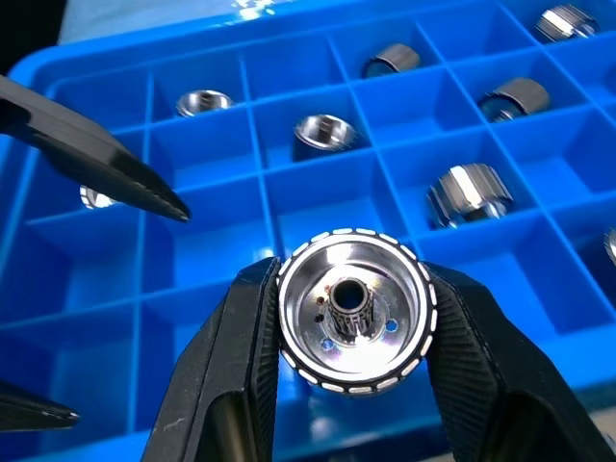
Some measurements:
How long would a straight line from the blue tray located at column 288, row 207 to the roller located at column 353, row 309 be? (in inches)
About 4.2 inches
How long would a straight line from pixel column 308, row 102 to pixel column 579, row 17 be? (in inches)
About 6.4 inches
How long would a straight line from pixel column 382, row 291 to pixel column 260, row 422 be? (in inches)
About 1.7 inches
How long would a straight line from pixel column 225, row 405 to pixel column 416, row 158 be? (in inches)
About 5.8 inches
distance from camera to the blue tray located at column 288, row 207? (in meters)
About 0.185 meters
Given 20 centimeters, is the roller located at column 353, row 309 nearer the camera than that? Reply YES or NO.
YES
